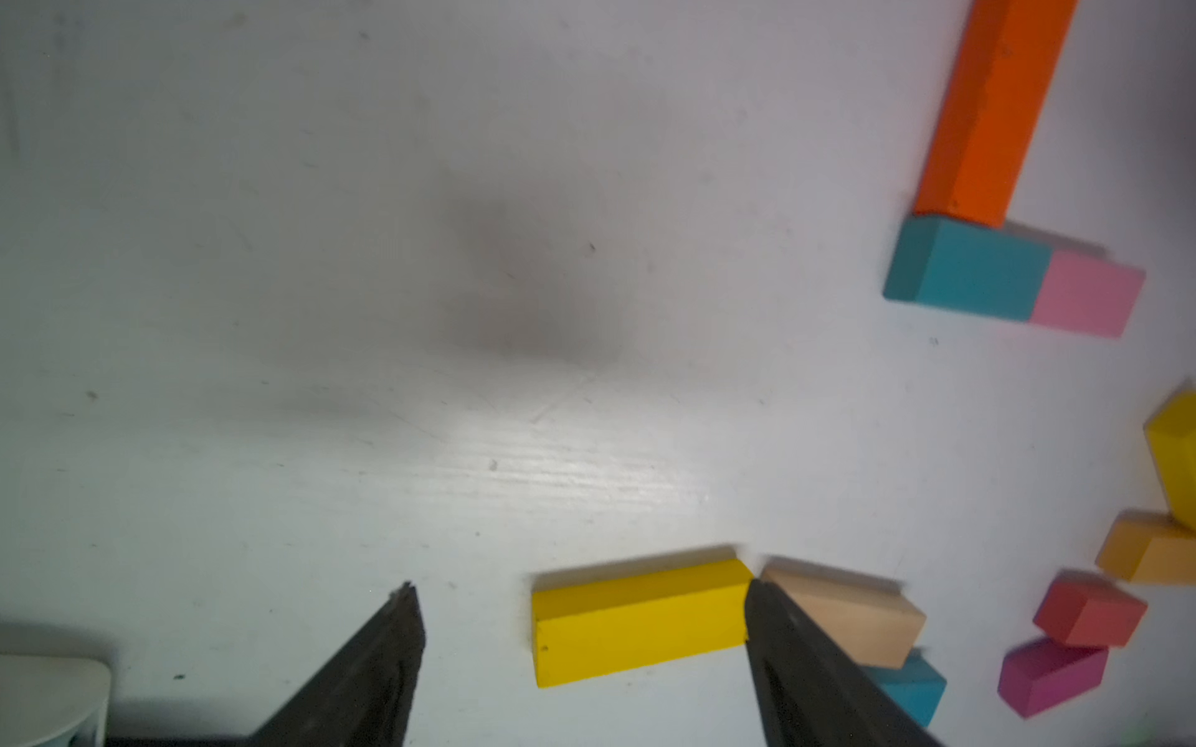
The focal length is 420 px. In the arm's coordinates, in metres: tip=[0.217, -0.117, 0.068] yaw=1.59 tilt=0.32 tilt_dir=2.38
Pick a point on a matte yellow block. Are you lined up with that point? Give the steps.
Matte yellow block: at (637, 621)
Spot straight below the gripper: (556, 474)
Gap right in the picture: about 0.029 m
Gap up in the picture: about -0.056 m
Picture right, in the arm's axes = (cos(yaw), sin(yaw)) = (cos(1.59), sin(1.59)) = (-0.019, 1.000)
Picture up, in the arm's axes = (-sin(yaw), cos(yaw)) = (-1.000, -0.019)
Move = gap right * picture right + gap up * picture up = 0.029 * (-0.019, 1.000) + (-0.056) * (-1.000, -0.019) = (0.055, 0.030) m
Target = tip + move = (0.217, -0.117) + (0.055, 0.030) = (0.272, -0.087) m
Distance to move = sqrt(0.055^2 + 0.030^2) = 0.063 m
Lined up (within 0.02 m)? 0.063 >= 0.02, so no
